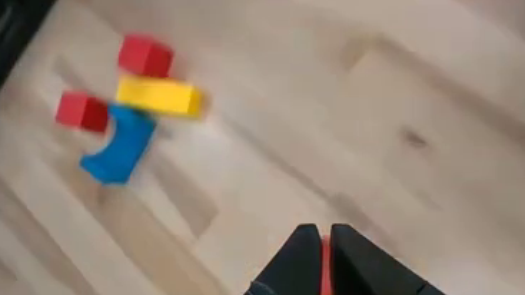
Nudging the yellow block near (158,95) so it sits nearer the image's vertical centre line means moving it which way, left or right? Right
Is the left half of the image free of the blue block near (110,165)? No
